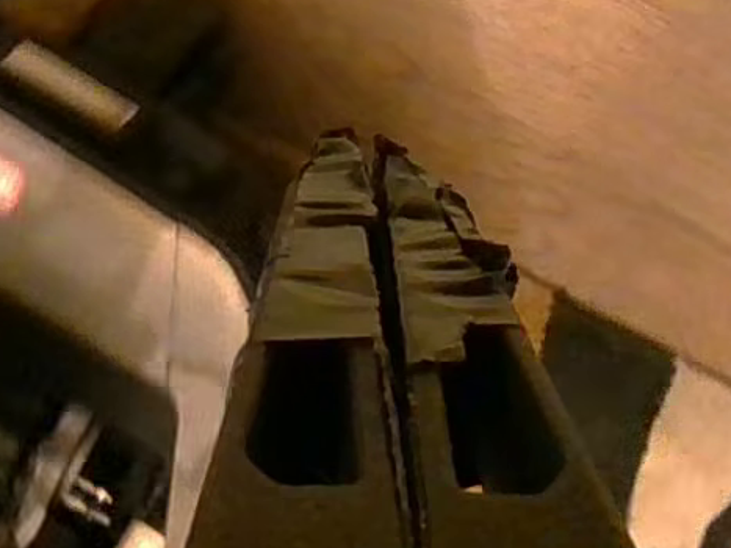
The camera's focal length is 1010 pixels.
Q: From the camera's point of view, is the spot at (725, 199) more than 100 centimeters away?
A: No
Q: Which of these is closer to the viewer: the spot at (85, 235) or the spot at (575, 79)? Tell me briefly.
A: The closer one is the spot at (85, 235).
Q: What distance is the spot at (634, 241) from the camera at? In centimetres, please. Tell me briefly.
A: Estimated at 66.9 centimeters.
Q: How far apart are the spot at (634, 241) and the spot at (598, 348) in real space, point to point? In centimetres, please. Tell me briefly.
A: Estimated: 8.6 centimeters.
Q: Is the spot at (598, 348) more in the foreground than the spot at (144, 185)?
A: No
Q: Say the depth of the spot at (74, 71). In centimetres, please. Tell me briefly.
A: It's about 50.6 centimeters away.
